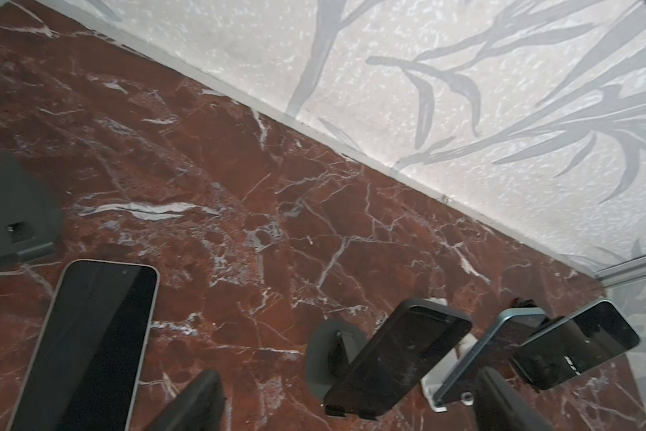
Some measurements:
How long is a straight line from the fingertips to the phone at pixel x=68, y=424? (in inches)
10.6
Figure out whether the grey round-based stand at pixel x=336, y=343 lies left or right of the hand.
left
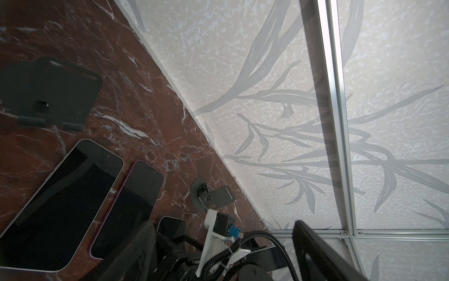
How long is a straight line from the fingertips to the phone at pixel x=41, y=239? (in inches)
9.2
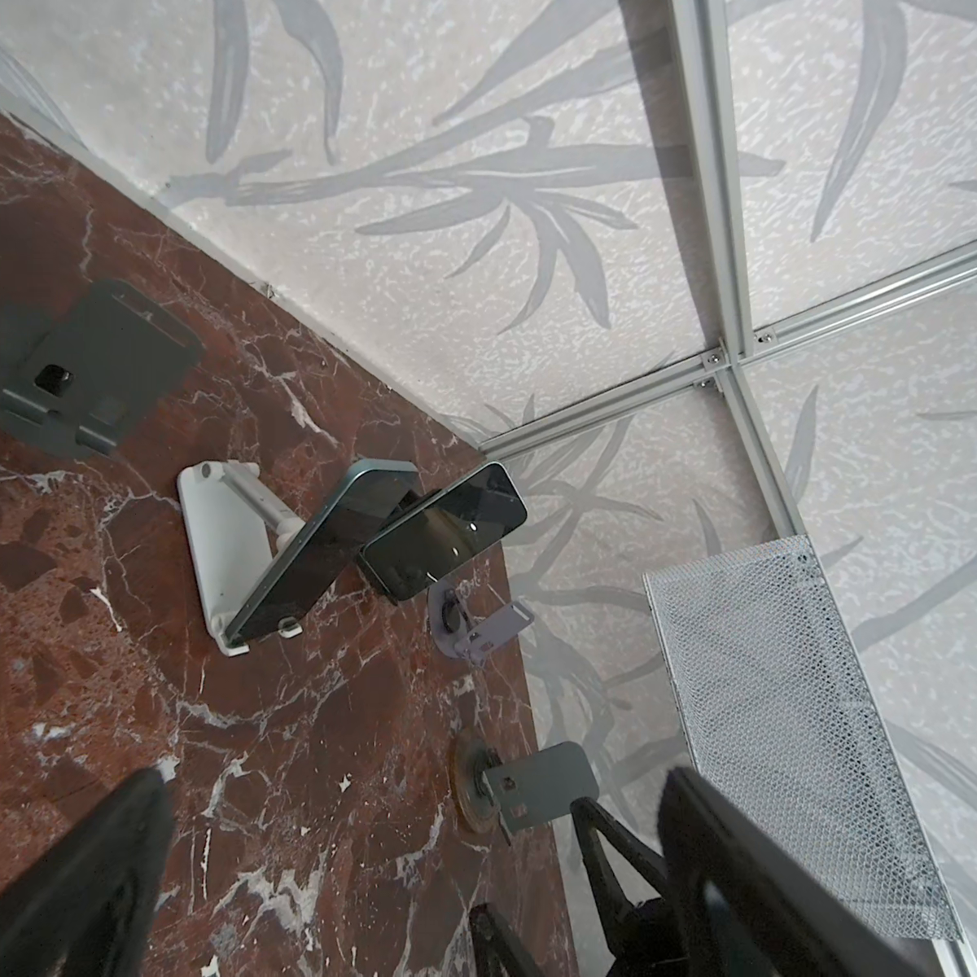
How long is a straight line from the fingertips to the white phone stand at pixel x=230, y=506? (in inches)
12.8
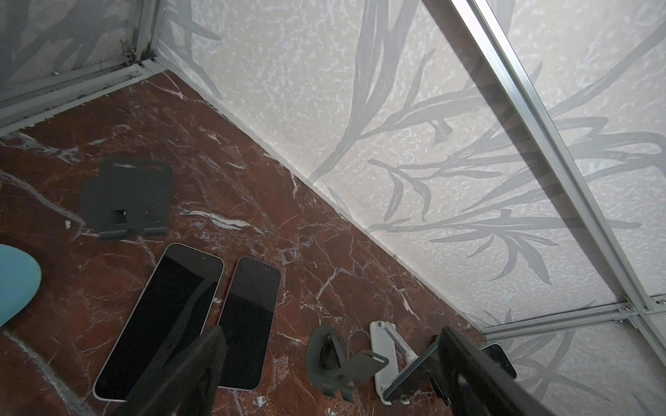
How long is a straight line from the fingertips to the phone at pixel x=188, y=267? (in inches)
10.5
